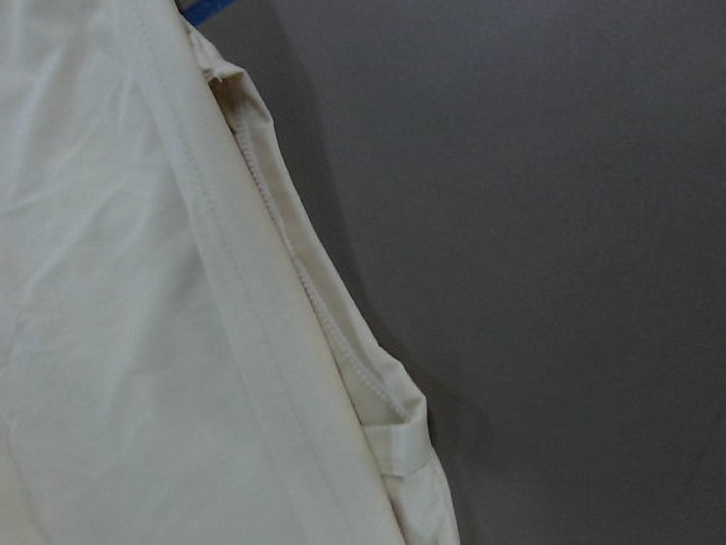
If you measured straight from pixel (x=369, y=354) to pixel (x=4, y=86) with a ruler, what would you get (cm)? 23.1
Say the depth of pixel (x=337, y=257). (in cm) 23.3
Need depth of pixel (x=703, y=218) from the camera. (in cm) 19.0
